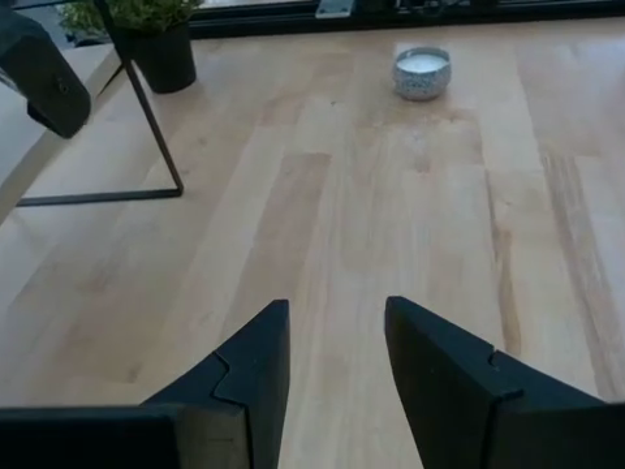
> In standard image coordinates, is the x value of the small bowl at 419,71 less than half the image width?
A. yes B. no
B. no
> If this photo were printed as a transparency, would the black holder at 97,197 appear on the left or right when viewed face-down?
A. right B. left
A. right
